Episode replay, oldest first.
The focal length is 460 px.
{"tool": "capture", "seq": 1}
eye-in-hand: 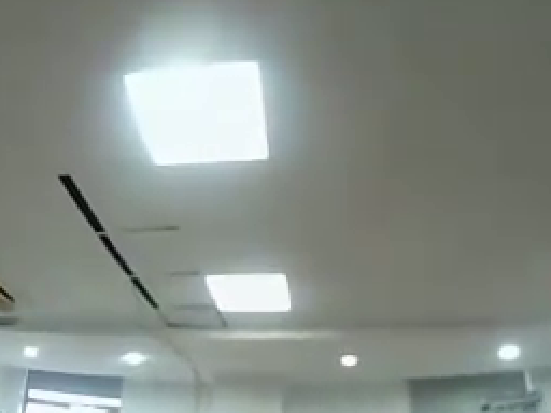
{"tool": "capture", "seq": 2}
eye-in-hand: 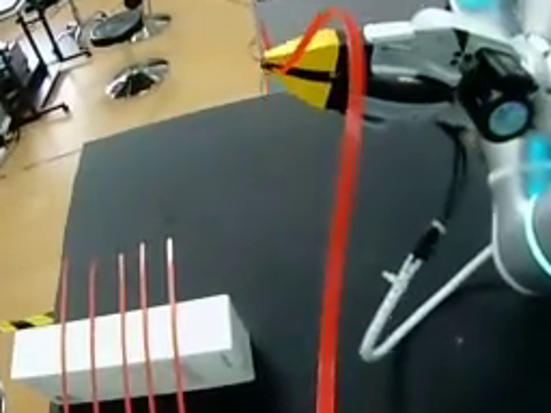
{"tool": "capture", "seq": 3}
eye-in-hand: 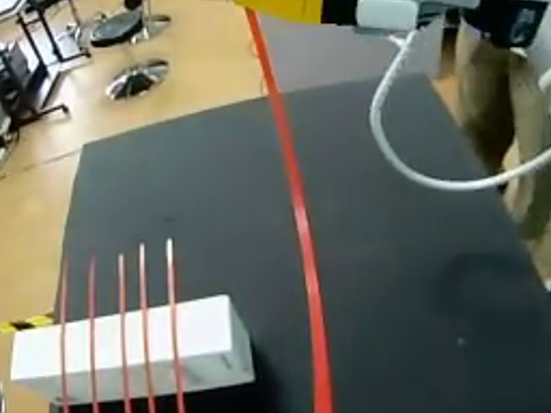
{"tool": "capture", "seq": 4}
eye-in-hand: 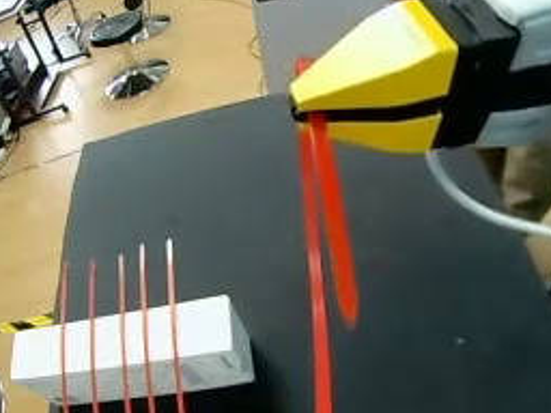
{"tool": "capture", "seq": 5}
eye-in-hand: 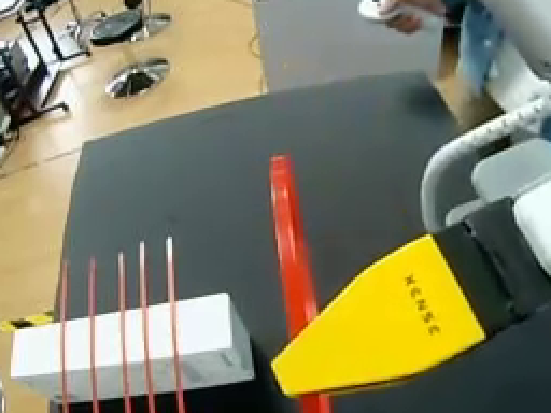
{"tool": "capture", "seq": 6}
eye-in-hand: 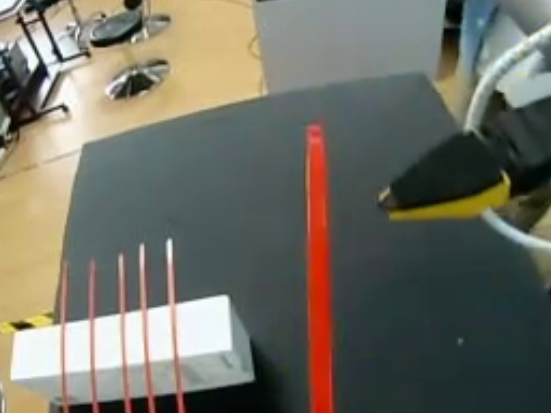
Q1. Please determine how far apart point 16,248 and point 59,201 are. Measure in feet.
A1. Around 1.0 feet, point to point.

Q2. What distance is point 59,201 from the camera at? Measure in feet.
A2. The camera is 6.4 feet from point 59,201.

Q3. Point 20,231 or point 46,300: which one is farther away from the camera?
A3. Looks like point 20,231.

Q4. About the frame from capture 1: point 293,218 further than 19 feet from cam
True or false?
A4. false

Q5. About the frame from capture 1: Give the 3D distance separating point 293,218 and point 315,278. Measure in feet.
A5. About 2.5 feet, straight-line.

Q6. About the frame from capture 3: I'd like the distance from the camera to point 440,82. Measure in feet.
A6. Somewhere near 6.7 feet.

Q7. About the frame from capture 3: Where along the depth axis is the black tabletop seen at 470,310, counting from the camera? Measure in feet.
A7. The black tabletop seen at 470,310 sits about 1.7 feet away.

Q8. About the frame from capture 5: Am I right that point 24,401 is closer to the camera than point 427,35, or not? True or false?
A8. true

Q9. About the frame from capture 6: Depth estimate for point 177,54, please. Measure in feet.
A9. Maybe 8.5 feet.

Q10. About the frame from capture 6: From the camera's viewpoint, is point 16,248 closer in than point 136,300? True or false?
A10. false

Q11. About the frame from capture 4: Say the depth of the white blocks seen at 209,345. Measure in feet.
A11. 1.4 feet from the camera.

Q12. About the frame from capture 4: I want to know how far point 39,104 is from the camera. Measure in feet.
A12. I'd say 8.3 feet.

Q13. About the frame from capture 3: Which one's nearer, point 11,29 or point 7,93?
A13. That would be point 7,93.

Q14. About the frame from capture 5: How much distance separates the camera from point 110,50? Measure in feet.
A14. 9.3 feet from the camera.

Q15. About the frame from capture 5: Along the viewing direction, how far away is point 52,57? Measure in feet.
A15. About 9.4 feet.

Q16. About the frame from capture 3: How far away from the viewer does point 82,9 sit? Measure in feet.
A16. I'd estimate 11.3 feet.

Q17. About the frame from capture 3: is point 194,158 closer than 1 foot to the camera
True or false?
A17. false

